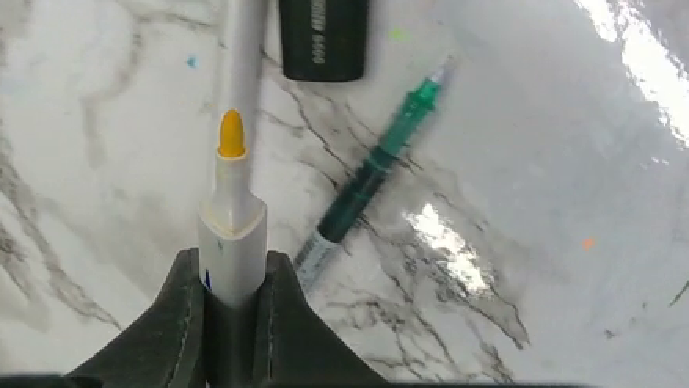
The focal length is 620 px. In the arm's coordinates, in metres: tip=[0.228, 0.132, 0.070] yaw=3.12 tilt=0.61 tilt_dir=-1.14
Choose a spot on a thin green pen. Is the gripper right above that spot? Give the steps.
Thin green pen: pixel (368, 178)
Going straight down, the gripper lands at: (296, 192)
Error right in the picture ≈ 0.024 m
Error up in the picture ≈ 0.011 m
Picture right, in the arm's axes = (cos(yaw), sin(yaw)) = (cos(3.12), sin(3.12)) = (-1.000, 0.022)
Picture up, in the arm's axes = (-sin(yaw), cos(yaw)) = (-0.022, -1.000)
Move = error right · picture right + error up · picture up = 0.024 · (-1.000, 0.022) + 0.011 · (-0.022, -1.000) = (-0.024, -0.010) m
New position = tip + move = (0.228, 0.132) + (-0.024, -0.010) = (0.204, 0.122) m
Distance to move = √((-0.024)² + (-0.010)²) = 0.026 m
Lined up (within 0.02 m)? 0.026 ≥ 0.02, so no
